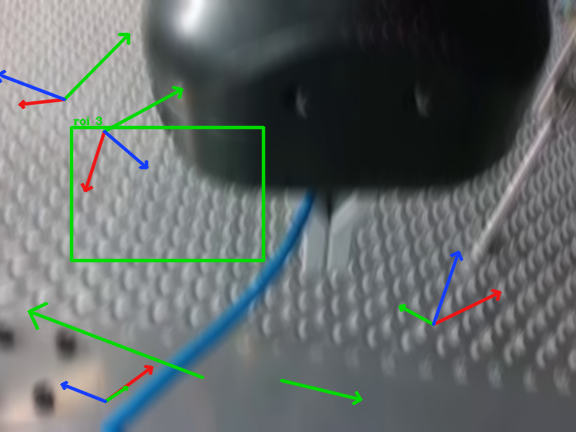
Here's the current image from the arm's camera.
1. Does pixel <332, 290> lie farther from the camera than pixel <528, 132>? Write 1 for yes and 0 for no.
0
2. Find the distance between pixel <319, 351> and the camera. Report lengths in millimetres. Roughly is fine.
292 mm
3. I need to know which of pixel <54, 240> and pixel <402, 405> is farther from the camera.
pixel <54, 240>
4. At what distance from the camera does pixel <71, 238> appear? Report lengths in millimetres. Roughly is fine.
325 mm
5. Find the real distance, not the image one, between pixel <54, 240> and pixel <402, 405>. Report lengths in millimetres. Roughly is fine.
216 mm
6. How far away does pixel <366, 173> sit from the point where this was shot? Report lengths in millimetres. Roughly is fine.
85 mm
